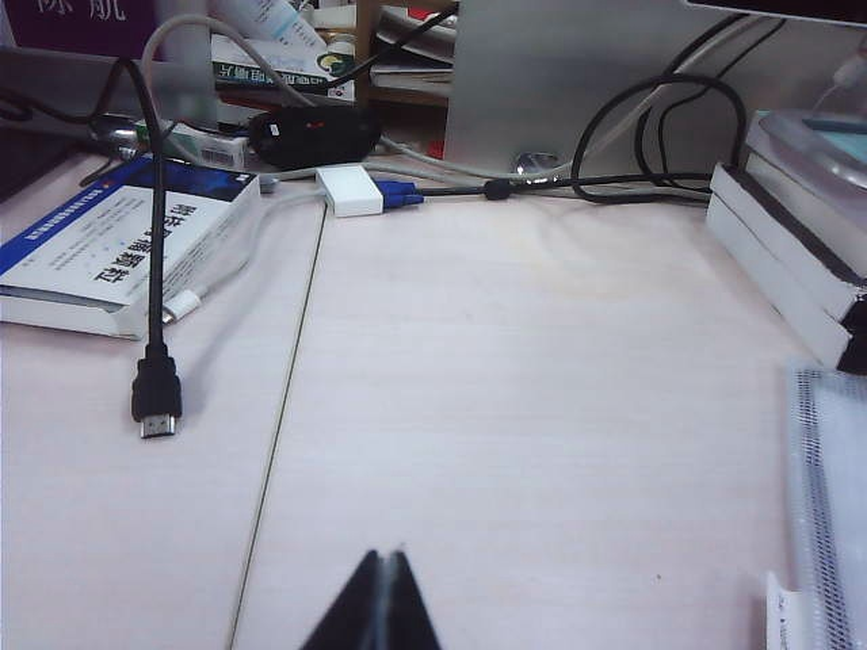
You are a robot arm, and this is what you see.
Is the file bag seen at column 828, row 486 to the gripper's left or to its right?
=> right
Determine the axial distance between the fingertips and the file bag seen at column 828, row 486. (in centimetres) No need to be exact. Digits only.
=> 16
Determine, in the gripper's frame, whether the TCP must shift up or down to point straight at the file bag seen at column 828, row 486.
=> down
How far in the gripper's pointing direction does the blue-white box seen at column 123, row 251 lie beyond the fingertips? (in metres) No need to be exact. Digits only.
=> 0.26
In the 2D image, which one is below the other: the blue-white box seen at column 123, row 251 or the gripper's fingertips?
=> the gripper's fingertips
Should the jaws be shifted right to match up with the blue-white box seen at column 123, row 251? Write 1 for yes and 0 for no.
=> 0
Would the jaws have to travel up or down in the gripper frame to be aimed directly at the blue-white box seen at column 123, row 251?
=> down
